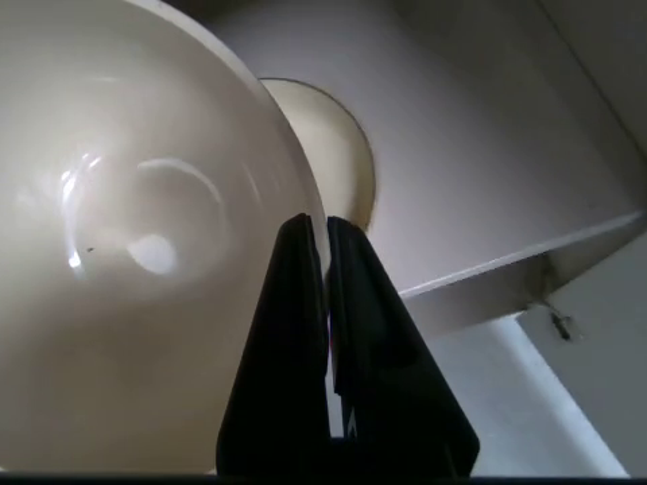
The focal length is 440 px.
Say whether the point at [375, 127] sits closer to the lens than the bowl at [88, 229] does. Write 1 for yes and 0 for no. Answer: 0
Which would the camera see as farther away: the point at [577, 127] or the point at [23, 360]? Answer: My answer is the point at [577, 127].
The point at [177, 270] or the point at [364, 28], which one's closer? Answer: The point at [177, 270], it seems.
How far is the point at [577, 127] located from the bowl at [88, 229] in meters? Answer: It's about 0.240 metres.
Identify the one closer to the camera: the point at [329, 58] or the point at [24, 307]. Answer: the point at [24, 307]
How far does the point at [329, 58] sit from the point at [23, 360] in meters? Answer: That's roughly 0.236 metres.
